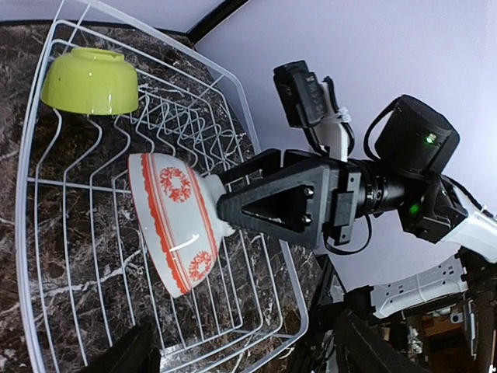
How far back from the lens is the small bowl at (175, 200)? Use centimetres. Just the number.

15

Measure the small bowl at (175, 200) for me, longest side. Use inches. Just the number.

3

